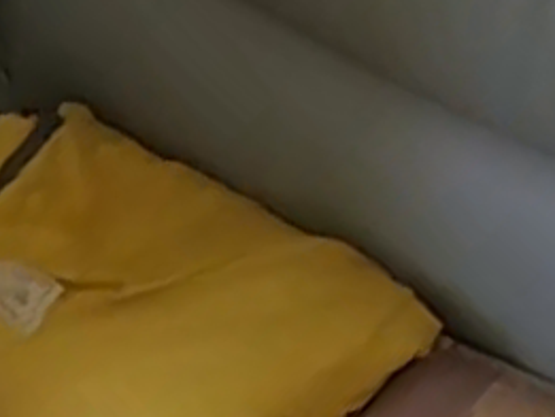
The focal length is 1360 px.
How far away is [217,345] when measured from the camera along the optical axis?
130.0 cm

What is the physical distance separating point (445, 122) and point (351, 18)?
0.142 m

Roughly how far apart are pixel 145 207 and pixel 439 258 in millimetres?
311

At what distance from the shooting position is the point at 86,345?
4.321 feet

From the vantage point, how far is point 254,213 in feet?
4.806

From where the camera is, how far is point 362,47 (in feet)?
4.505

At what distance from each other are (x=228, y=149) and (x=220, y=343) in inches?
11.13

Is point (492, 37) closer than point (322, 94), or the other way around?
point (492, 37)

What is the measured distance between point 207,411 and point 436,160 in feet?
1.096

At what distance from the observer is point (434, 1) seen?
4.158 feet

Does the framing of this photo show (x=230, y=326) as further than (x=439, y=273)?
No

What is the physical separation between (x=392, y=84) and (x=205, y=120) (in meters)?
0.227

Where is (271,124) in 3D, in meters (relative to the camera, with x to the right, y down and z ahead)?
(-0.006, -0.087, 1.429)

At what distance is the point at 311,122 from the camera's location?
4.563 feet

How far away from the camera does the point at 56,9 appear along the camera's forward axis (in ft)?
5.071

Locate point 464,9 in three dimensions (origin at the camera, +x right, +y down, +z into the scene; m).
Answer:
(0.170, -0.181, 1.244)

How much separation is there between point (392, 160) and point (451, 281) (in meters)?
0.158

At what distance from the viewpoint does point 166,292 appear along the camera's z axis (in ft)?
4.283

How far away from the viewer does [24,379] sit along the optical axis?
4.362 feet

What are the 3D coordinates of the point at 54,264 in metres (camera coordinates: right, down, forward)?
(-0.227, 0.058, 1.416)
